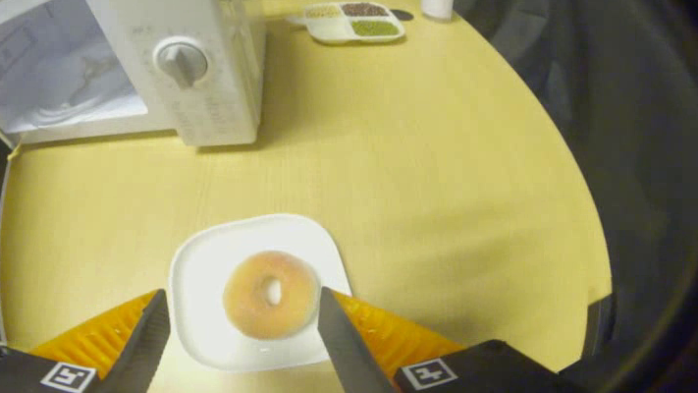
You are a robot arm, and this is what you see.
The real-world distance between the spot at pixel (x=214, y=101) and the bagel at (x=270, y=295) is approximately 7.5 inches.
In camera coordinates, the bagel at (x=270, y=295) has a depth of 8.6 inches.
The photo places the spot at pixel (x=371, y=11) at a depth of 18.1 inches.
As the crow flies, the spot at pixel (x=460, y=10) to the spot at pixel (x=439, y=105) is 18.1 inches.
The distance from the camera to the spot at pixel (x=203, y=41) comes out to 7.2 inches.
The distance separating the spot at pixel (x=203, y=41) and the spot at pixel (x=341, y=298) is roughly 8.2 inches.
